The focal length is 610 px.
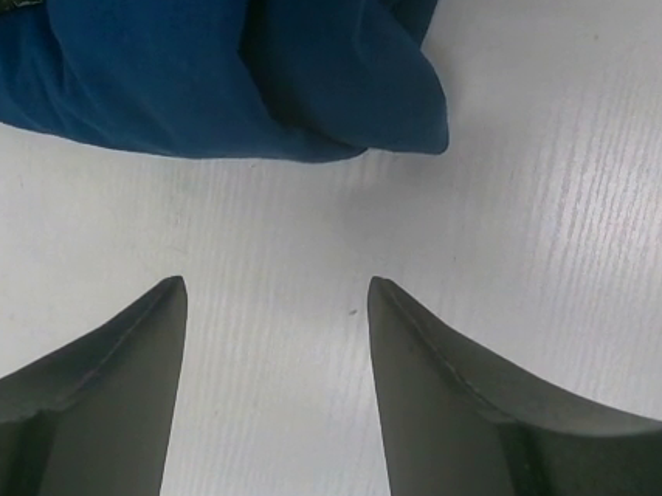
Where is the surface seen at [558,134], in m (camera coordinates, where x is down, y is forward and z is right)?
(-0.041, 0.225, 0.082)

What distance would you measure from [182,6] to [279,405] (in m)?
0.176

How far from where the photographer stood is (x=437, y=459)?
0.289 feet

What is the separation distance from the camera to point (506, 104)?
0.227m

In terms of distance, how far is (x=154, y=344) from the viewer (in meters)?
0.111

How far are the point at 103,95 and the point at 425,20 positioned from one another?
12.1cm

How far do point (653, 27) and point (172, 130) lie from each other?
16.8cm

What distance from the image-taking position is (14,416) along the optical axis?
2.53 inches

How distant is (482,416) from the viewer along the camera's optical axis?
0.235 ft

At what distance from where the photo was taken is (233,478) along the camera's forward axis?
0.947 ft

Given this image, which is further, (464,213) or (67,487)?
(464,213)

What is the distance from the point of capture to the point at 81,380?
82 mm

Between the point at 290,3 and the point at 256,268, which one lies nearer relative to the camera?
the point at 290,3

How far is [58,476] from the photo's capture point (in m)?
0.065

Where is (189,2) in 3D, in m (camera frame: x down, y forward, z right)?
(-0.072, 0.172, -0.042)

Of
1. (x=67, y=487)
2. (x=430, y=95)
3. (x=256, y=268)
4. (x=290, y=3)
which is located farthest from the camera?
(x=256, y=268)

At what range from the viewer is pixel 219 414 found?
284mm

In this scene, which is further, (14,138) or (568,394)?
(14,138)

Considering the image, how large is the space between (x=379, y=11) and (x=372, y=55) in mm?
16

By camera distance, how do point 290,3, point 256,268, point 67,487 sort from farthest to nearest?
point 256,268 > point 290,3 > point 67,487

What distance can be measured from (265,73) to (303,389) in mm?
144

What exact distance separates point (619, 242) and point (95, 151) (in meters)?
0.224

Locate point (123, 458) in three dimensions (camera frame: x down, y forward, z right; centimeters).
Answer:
(3.2, 9.1, -3.2)
